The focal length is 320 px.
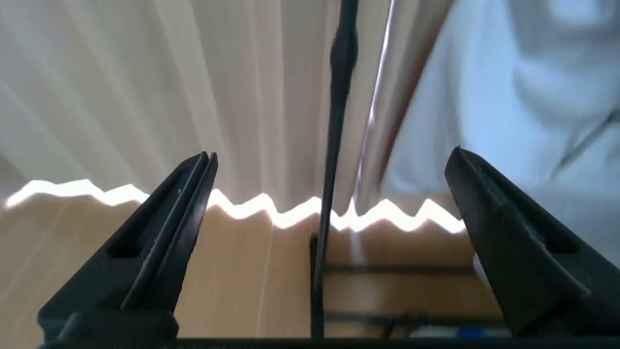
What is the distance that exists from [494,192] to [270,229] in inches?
37.60

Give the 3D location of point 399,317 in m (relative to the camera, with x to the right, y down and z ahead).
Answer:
(0.258, 0.398, 0.865)

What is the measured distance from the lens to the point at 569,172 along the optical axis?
14.34 inches

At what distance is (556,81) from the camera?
34.0 cm

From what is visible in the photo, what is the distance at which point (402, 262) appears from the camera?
955 millimetres

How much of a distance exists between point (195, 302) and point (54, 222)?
0.589 m

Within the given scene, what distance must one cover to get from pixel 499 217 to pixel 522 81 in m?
0.349

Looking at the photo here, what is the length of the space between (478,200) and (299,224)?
3.093 feet

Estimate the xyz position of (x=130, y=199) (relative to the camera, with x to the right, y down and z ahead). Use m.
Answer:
(-0.607, 0.086, 1.072)

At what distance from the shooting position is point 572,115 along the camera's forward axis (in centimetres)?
34.2

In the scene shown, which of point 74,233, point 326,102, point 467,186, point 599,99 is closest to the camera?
point 467,186

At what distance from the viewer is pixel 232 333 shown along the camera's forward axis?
2.810 ft

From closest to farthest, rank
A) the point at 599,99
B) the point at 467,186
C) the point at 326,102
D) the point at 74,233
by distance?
the point at 467,186, the point at 599,99, the point at 326,102, the point at 74,233

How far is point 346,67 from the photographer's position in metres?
0.302

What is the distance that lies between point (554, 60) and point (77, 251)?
4.097 feet

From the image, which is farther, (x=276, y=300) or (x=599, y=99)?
(x=276, y=300)

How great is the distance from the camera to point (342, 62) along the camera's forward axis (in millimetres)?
297

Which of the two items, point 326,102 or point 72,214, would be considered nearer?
point 326,102

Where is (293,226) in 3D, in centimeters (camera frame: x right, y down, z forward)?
(-4.6, 17.1, 103.3)

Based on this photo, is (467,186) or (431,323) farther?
(431,323)

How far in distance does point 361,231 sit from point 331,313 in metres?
0.274

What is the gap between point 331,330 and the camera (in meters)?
0.852

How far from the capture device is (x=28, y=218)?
3.461 feet
